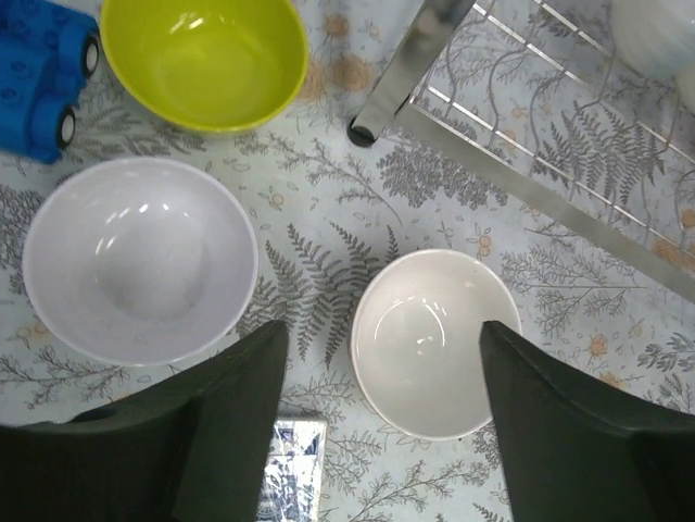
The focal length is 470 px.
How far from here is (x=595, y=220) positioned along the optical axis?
309mm

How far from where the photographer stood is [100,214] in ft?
0.884

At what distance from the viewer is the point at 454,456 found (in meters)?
0.332

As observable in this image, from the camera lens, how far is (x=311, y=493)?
288 mm

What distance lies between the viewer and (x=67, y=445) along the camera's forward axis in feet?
0.165

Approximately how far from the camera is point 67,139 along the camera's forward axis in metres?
0.296

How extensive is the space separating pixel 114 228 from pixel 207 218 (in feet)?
0.167

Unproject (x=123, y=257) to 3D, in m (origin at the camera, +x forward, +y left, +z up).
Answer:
(0.288, 0.131, 0.002)

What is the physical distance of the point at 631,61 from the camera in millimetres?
347

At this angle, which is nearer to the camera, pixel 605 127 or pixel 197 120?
pixel 197 120

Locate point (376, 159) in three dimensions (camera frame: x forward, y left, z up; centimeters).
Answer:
(35.1, -2.3, 7.6)

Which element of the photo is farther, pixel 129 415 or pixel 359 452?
pixel 359 452

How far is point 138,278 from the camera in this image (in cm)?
29.1

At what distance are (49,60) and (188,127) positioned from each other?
3.28 inches

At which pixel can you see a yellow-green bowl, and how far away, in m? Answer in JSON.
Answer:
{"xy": [202, 54], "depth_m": 0.320}

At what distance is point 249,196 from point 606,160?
31.9 cm

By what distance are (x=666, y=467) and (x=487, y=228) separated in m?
0.331

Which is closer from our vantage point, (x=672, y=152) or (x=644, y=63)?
(x=644, y=63)

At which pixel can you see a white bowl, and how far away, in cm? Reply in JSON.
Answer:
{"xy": [436, 339], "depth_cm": 33.9}
